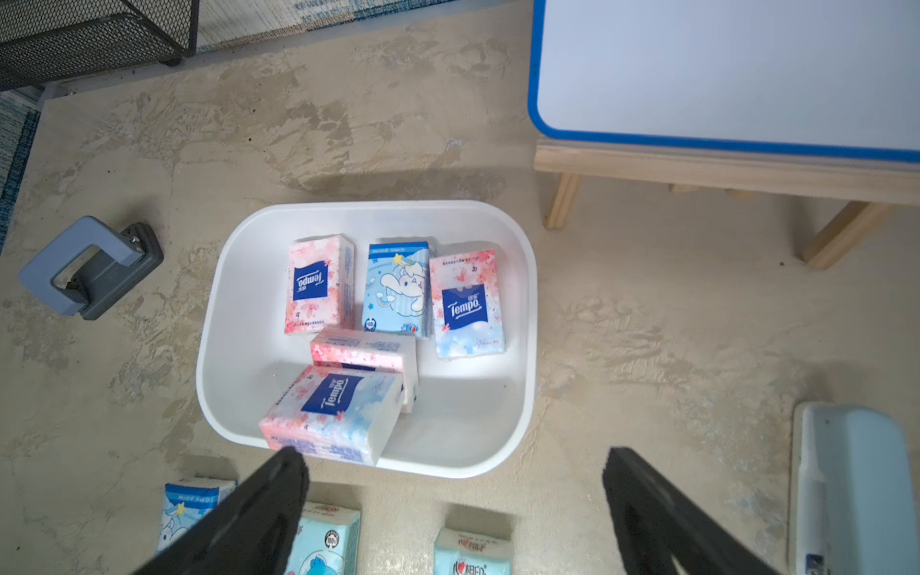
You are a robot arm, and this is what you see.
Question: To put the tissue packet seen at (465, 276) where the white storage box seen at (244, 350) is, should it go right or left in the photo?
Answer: left

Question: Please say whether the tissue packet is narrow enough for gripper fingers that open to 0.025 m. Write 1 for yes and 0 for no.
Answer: 0

